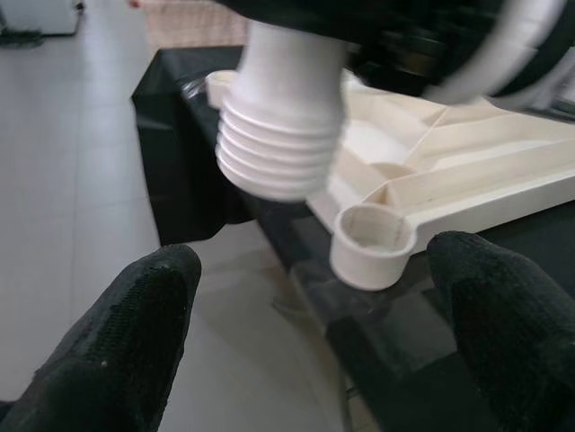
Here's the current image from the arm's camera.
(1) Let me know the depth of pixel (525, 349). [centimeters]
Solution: 6.3 centimeters.
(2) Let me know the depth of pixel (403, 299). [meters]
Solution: 0.253 meters.
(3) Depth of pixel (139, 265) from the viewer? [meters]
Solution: 0.082 meters.
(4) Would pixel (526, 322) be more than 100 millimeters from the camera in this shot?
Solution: No.
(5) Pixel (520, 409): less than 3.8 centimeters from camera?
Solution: No.
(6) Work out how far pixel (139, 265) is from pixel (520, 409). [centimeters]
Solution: 7.9 centimeters.
